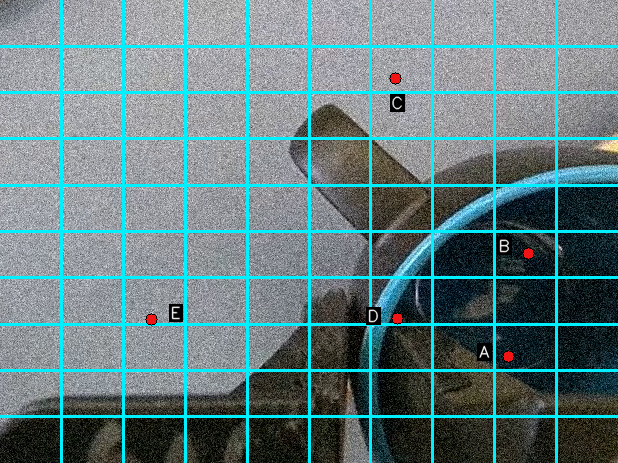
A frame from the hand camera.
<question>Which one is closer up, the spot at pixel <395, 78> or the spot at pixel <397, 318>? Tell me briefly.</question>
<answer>The spot at pixel <397, 318>, I think.</answer>
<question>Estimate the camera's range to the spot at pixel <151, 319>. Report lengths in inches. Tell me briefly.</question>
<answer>About 10.5 inches.</answer>
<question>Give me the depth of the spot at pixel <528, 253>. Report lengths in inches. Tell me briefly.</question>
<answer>5.2 inches from the camera.</answer>
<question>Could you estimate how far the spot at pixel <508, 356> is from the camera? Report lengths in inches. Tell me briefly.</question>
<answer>Its depth is about 5.3 inches.</answer>
